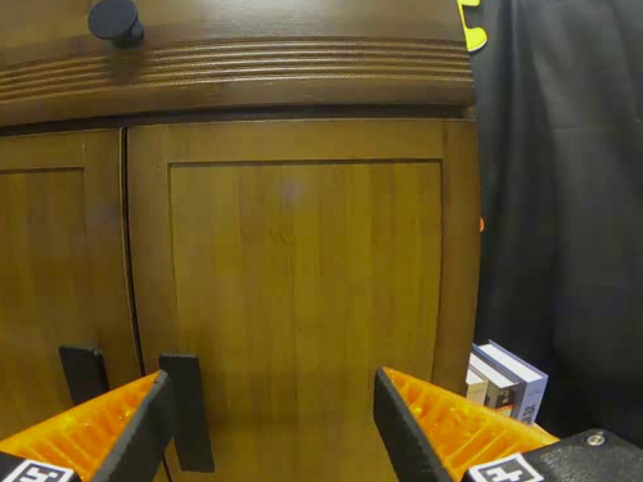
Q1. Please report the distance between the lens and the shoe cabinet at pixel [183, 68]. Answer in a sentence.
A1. The distance from the camera to the shoe cabinet at pixel [183, 68] is 274mm.

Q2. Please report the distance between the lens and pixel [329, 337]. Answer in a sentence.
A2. The distance from the camera to pixel [329, 337] is 324mm.

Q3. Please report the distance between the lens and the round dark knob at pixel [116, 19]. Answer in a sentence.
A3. The distance from the camera to the round dark knob at pixel [116, 19] is 234mm.

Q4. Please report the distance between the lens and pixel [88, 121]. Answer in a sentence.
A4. The distance from the camera to pixel [88, 121] is 280mm.

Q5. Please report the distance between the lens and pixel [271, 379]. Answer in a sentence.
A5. The distance from the camera to pixel [271, 379] is 326mm.

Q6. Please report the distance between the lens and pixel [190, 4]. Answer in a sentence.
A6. The distance from the camera to pixel [190, 4] is 266mm.

